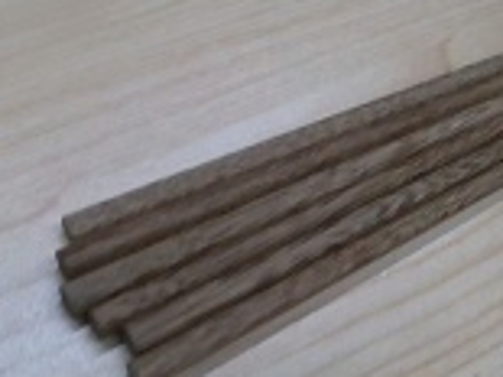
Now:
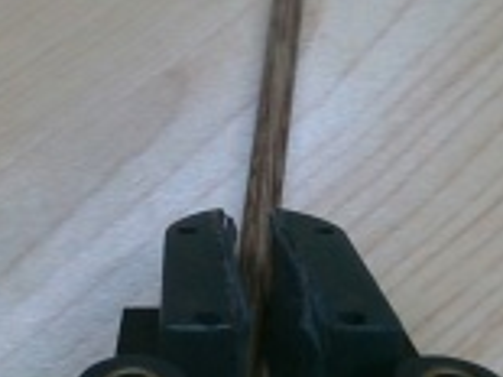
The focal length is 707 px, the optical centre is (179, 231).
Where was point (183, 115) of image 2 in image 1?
out of view
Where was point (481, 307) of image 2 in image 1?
[288, 15]
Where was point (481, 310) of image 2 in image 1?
[288, 16]
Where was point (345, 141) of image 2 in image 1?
out of view
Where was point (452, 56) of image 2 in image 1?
out of view
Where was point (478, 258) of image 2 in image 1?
out of view
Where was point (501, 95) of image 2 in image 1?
out of view
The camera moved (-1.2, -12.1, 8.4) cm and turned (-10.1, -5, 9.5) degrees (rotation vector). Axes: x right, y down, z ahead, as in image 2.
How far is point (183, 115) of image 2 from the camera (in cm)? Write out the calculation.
In image 1: out of view, so can't triangulate
Depth ≈ 12.7 cm
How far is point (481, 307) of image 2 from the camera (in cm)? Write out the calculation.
In image 1: (288, 15)
Lens distortion: small
With the camera's turn undone = (288, 15) rotated by (10.1, 5, -9.5) degrees = (311, -157)
Shift in y = -157 - 307 = -464 px
Pixels from centre = -157 - 231 = -388 px
Depth = (focal length * move down - pixels from centre * move ahead) / shift = (707 * (-12.1) - (-388) * 8.4) / (-464) = (-8554.7 - (-3259.2)) / (-464) = -5295.5 / (-464) = 11.4 cm
